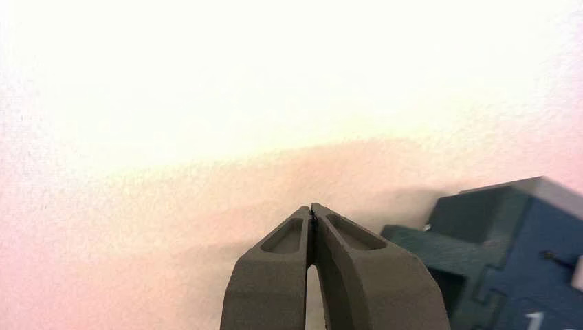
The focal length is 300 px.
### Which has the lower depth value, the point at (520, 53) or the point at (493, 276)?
The point at (493, 276).

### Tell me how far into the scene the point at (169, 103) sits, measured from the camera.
23.5 cm.

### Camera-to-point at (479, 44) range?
23.4 cm.

